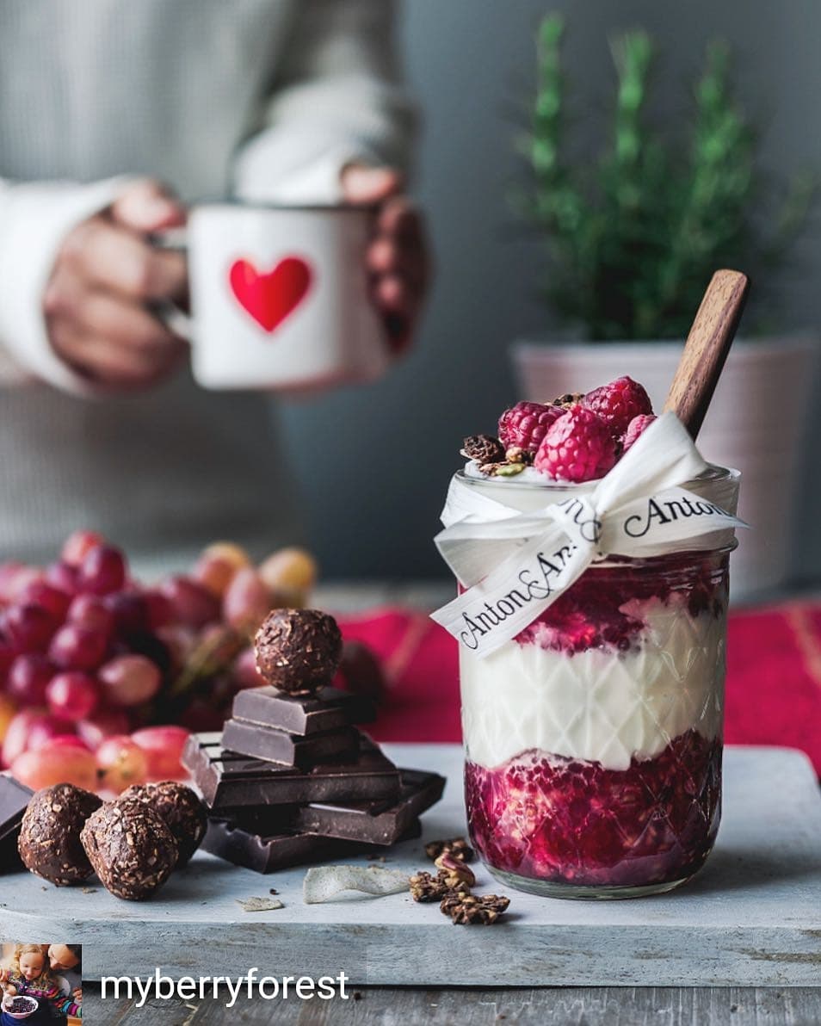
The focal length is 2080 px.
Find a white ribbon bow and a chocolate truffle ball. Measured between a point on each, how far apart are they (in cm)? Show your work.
White ribbon bow: pixel (570, 535), depth ≈ 54.2 cm
Chocolate truffle ball: pixel (57, 833), depth ≈ 57.7 cm
Difference across the image ≈ 16.2 cm
Depth difference = 57.7 - 54.2 = 3.5 cm
Distance = sqrt(difference across the image^2 + depth difference^2) = sqrt(16.2^2 + 3.5^2) = 16.6 cm
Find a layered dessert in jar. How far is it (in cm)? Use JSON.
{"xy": [596, 678], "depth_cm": 55.6}
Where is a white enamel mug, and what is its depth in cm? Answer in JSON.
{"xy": [279, 297], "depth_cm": 78.8}
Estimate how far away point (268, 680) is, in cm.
60.4
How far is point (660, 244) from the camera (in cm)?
109.4
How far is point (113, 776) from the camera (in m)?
0.662
